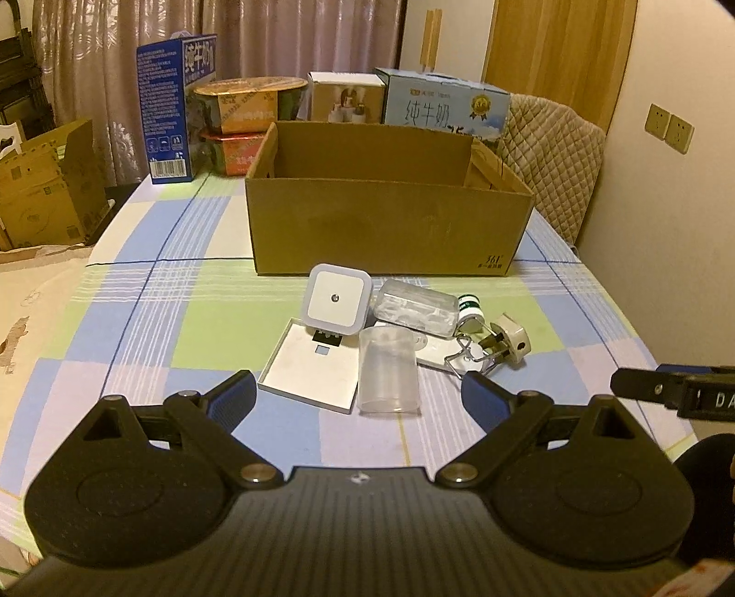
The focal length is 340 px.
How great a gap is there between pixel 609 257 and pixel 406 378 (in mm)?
964

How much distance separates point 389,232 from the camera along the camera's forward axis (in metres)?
0.381

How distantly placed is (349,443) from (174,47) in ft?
2.025

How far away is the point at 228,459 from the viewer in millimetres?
63

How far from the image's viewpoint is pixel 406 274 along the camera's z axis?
0.435 m

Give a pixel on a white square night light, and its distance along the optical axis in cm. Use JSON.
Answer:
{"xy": [338, 301], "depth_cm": 33.4}

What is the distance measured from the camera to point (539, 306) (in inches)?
16.24

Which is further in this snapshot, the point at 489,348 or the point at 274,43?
the point at 274,43

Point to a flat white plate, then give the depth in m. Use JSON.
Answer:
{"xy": [312, 371], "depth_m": 0.316}

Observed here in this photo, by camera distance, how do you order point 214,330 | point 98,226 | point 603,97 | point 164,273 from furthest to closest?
point 98,226
point 603,97
point 164,273
point 214,330

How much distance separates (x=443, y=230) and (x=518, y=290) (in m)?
0.147

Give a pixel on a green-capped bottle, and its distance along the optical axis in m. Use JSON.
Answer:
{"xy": [470, 310], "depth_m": 0.357}

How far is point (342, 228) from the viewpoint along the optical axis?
1.220 ft

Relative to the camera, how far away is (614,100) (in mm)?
720

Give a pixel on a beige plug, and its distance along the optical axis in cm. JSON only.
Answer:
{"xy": [513, 344], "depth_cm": 31.0}

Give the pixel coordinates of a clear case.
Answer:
[415,308]

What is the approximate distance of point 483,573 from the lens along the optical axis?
34mm

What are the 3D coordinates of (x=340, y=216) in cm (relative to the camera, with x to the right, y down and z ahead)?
(-2.1, -8.0, 36.0)

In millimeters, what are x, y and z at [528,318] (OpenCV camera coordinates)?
(213, 35, 394)

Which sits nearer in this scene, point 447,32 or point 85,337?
point 85,337

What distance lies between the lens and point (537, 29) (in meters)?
0.584

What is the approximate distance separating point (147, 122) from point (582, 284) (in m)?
0.792

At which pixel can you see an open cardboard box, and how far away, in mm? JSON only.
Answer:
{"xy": [391, 224], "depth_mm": 373}
